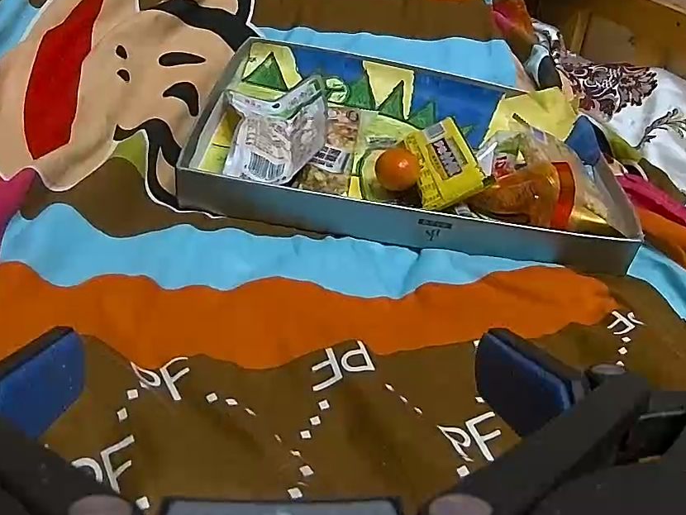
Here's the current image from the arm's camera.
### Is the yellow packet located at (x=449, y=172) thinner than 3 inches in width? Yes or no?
yes

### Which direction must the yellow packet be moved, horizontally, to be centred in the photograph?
left

